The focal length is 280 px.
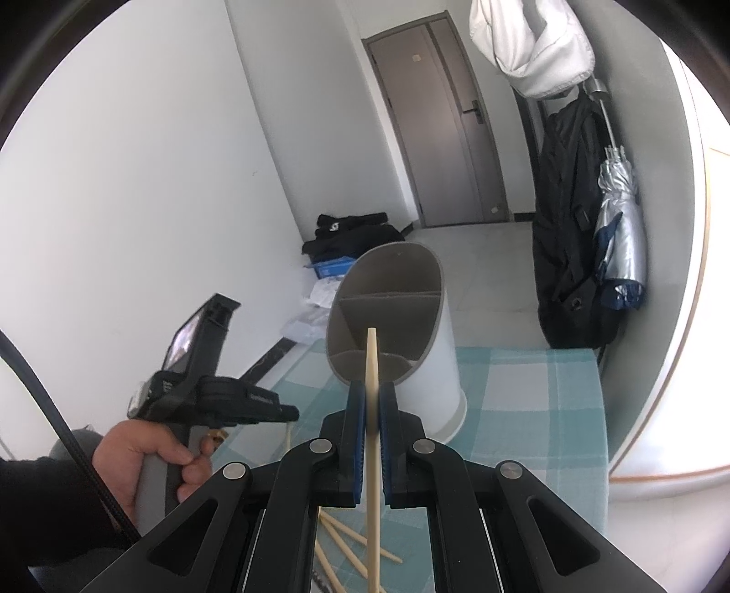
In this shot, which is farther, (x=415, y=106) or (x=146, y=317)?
(x=415, y=106)

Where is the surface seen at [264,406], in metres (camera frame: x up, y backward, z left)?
(-0.070, -0.201, 0.084)

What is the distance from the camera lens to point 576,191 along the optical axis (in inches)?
11.49

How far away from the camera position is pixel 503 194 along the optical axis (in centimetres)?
199.3

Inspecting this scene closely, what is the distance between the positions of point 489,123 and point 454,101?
1.116 feet

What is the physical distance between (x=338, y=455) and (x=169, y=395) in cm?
13.8

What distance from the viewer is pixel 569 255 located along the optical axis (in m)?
0.34

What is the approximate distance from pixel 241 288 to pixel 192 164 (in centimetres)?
58.1

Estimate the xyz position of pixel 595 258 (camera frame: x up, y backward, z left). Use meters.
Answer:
(0.082, -0.297, -0.311)

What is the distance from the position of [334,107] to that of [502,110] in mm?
1268

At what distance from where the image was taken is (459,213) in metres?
2.30

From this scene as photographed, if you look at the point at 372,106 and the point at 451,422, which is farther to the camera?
the point at 372,106

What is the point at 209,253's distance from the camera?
0.97 metres

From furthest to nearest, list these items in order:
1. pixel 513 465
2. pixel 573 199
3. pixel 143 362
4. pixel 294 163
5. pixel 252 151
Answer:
pixel 294 163 → pixel 252 151 → pixel 143 362 → pixel 573 199 → pixel 513 465

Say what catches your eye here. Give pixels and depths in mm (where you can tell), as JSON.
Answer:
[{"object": "black backpack", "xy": [570, 256], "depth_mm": 341}, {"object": "door", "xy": [443, 128], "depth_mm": 1901}, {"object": "white utensil holder", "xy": [411, 329], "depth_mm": 238}, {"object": "folded umbrella", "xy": [621, 228]}, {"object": "pale wooden chopstick", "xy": [372, 365], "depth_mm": 130}, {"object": "teal checked tablecloth", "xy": [525, 411], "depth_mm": 249}]

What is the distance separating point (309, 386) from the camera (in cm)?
39.1

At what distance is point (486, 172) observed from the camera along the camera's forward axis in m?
1.96

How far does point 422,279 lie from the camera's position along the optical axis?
9.39 inches
